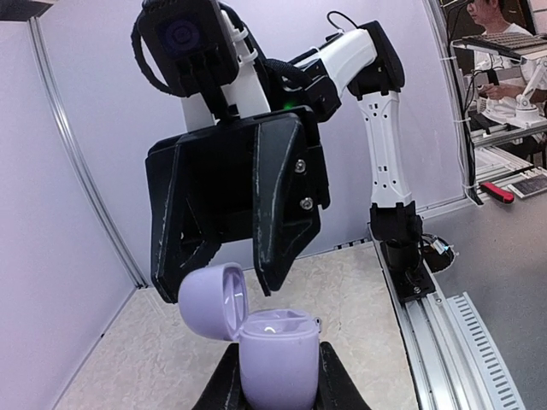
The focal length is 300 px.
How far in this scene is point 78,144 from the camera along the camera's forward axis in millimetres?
763

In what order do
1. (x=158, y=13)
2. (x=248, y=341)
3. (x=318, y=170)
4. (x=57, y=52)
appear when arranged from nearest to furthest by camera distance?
1. (x=248, y=341)
2. (x=158, y=13)
3. (x=318, y=170)
4. (x=57, y=52)

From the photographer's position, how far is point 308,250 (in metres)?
0.80

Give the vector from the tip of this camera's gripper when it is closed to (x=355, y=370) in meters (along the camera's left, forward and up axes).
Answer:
(-0.118, 0.294, -0.191)

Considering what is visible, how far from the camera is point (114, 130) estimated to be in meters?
0.74

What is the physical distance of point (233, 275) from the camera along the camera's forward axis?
0.306 feet

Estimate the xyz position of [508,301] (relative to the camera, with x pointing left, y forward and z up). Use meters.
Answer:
(-0.375, 0.364, -0.154)

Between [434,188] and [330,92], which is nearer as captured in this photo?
[330,92]

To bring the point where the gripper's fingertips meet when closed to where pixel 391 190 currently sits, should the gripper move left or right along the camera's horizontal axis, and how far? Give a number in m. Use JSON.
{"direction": "right", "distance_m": 0.191}

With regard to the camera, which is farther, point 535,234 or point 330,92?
point 535,234

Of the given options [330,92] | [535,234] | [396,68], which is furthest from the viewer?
[535,234]

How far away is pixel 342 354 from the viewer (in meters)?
0.43

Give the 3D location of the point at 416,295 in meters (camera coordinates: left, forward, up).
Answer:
(-0.244, 0.465, -0.154)

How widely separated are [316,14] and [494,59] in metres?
0.46

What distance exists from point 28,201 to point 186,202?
28.33 inches

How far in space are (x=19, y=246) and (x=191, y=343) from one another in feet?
1.53

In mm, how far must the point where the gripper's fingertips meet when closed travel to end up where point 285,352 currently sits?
37

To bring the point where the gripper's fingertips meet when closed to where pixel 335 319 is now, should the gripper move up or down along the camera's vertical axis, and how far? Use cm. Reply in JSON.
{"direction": "down", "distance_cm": 15.0}

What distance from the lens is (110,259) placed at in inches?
32.80

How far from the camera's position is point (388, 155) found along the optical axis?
18.39 inches

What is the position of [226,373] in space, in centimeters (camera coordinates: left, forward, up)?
(1.1, 6.4, -4.0)

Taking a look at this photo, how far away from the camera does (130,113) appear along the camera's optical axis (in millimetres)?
714

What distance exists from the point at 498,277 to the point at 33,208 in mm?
1022

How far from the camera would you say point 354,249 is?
681 millimetres

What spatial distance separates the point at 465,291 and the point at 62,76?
3.665ft

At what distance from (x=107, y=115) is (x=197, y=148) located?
0.74 m

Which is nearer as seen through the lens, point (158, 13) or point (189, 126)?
point (158, 13)
